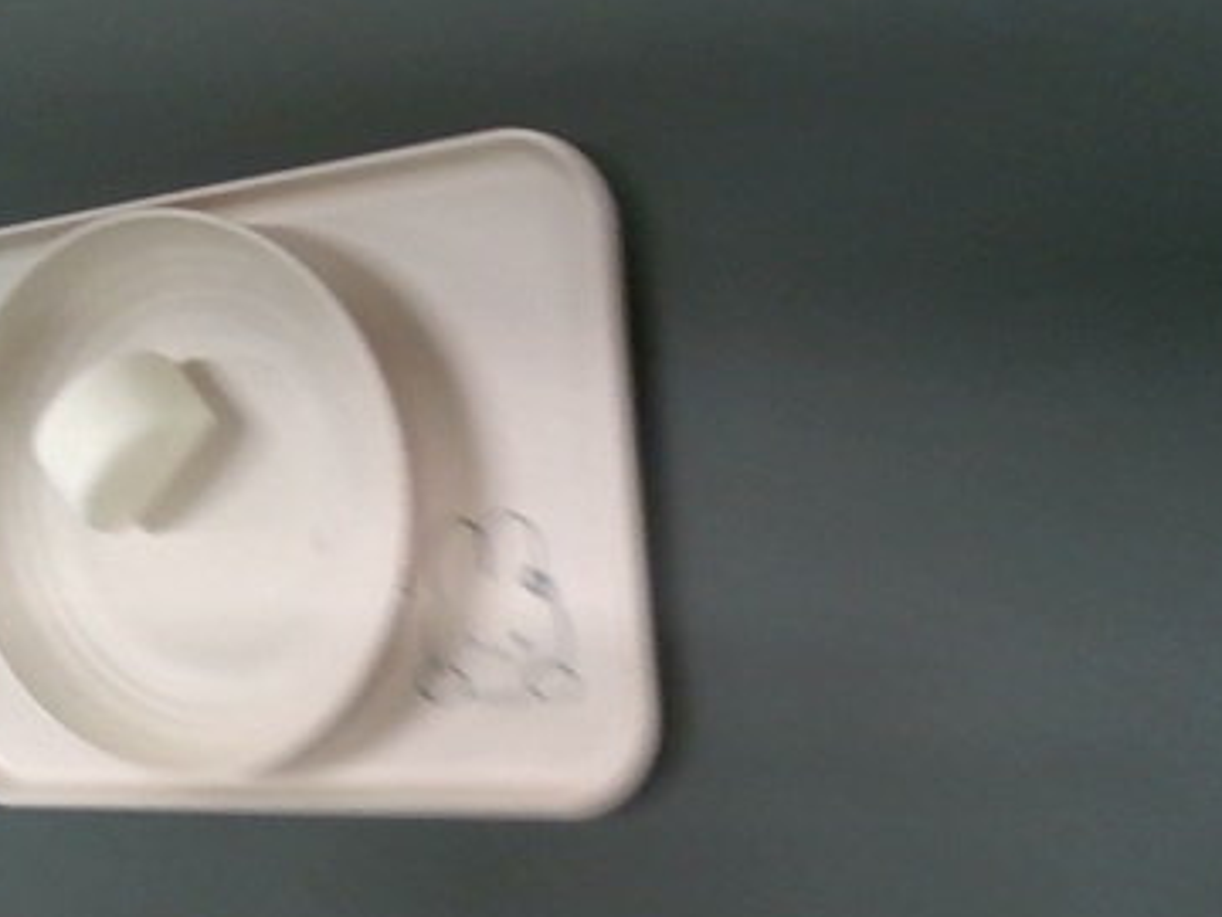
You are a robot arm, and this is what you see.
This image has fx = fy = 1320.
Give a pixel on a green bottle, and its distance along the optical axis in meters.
Can't see any green bottle.

Give the pixel coordinates of any tray.
(541,324)

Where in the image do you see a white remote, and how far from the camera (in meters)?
White remote not found.

Locate a plate and estimate the distance from the camera (meters).
(286,613), 0.474 metres

